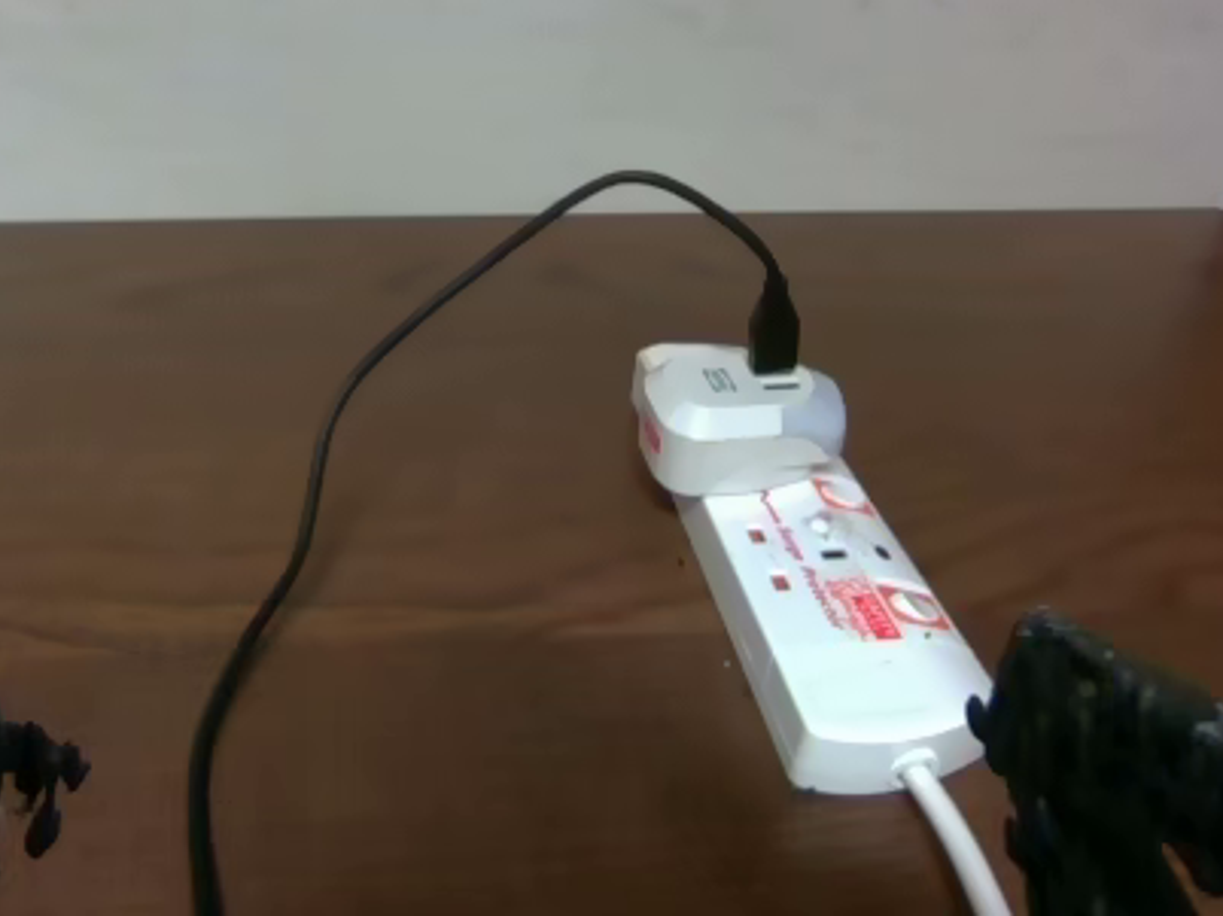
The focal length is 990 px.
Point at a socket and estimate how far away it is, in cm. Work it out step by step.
Location: (813, 604)
Endpoints: (744, 666), (929, 587)
Size in pixels = √((929 − 744)² + (666 − 587)²) = 201 px
Physical size ≈ 6.6 cm
Depth = focal length × physical size ÷ size in pixels = 990 × 6.6 ÷ 201 = 32.5 cm
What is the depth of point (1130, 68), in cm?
61.1
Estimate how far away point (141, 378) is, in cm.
46.2
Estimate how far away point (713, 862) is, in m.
0.260
